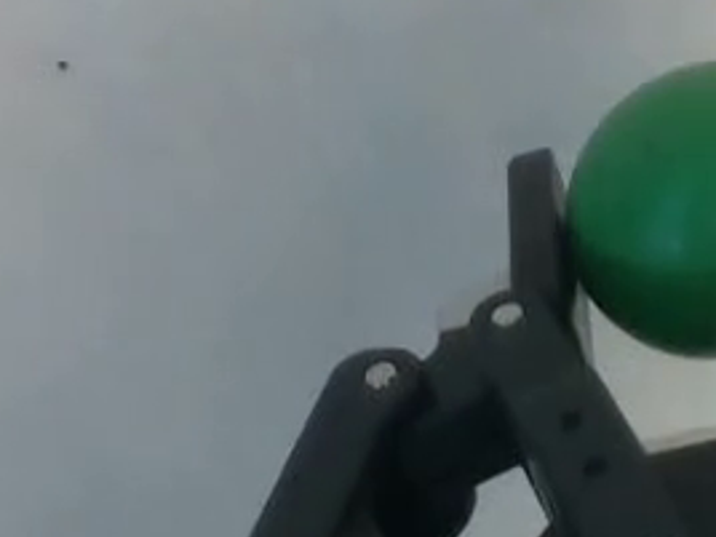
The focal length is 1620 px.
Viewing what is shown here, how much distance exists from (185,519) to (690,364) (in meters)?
0.145

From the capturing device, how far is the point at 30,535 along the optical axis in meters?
0.452

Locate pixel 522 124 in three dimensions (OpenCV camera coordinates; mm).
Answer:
(35, -31, 353)

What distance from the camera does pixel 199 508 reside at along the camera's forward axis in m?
0.439

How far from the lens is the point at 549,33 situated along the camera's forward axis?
0.338m

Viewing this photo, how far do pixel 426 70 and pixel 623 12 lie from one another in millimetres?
43

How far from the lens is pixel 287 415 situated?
414 mm

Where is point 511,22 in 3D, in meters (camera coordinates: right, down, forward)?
(0.032, -0.050, 0.338)

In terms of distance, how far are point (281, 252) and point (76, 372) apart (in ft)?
0.221

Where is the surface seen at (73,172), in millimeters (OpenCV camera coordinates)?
(-63, -21, 373)

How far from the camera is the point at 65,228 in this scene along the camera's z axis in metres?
0.383

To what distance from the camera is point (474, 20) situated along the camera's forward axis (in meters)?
0.338

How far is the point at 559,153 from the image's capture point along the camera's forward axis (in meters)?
0.356

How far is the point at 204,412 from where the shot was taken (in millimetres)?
416

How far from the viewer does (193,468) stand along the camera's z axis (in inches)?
16.93

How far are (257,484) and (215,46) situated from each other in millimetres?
132
